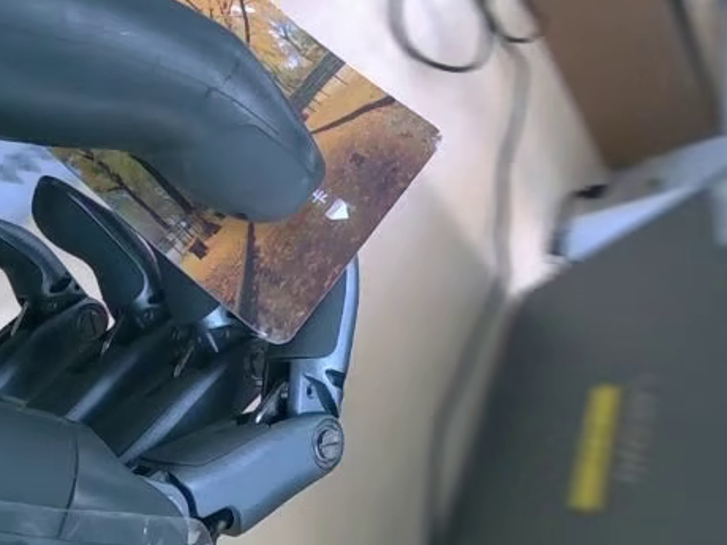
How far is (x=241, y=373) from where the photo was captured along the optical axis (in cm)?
13.2

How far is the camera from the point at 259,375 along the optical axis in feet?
0.437

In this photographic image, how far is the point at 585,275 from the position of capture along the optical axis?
0.501 metres

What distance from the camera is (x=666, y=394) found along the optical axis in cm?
34.2

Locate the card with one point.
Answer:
[321,212]

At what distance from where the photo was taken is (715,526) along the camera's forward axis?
26.5 cm

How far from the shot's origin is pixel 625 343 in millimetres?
402
